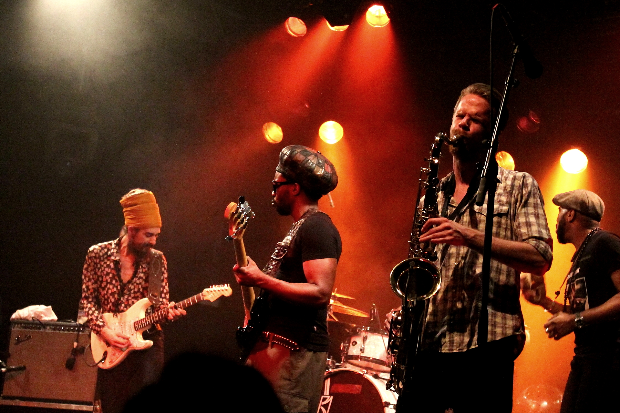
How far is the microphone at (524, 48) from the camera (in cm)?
240.8
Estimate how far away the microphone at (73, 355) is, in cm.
621.1
